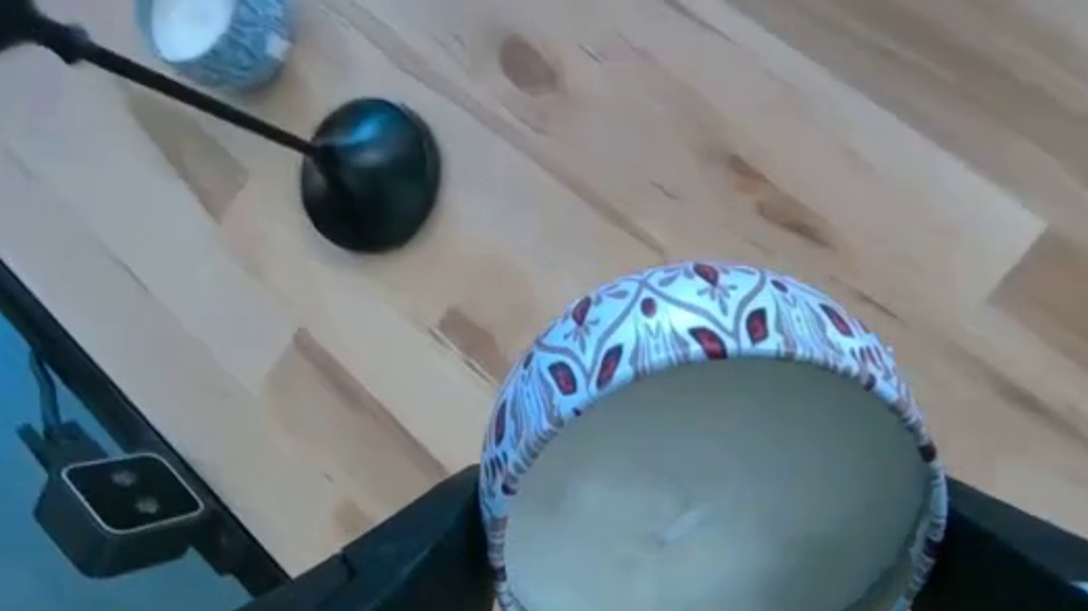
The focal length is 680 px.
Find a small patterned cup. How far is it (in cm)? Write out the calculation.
Position in the image: (221, 40)
Endpoints: (150, 45), (290, 45)
Span in the image = 290 - 150 = 140 px
Physical span ≈ 6.1 cm
Distance = focal length · physical span / span in the image = 680 · 6.1 / 140 = 29.6 cm
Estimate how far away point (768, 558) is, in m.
0.101
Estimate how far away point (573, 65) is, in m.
0.283
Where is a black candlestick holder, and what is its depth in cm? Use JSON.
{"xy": [369, 154], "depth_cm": 28.5}
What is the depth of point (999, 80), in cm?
24.0
